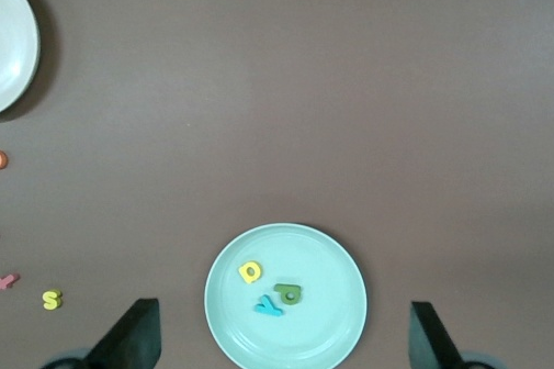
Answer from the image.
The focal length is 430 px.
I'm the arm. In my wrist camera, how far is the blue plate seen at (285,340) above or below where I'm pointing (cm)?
Down 21.6cm

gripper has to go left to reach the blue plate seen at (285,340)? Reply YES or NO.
YES

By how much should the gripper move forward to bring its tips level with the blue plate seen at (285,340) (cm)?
35.0cm

